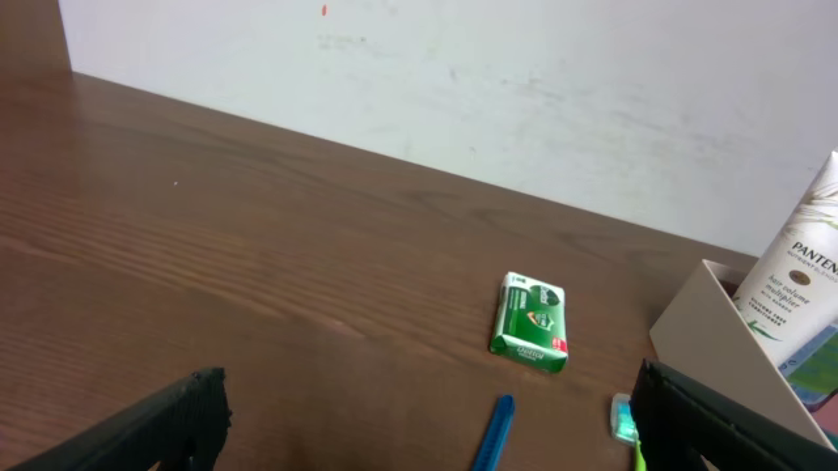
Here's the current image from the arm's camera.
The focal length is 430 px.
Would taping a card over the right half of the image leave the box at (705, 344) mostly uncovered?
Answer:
no
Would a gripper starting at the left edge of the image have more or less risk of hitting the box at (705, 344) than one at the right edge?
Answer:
less
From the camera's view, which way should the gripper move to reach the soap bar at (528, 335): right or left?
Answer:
right
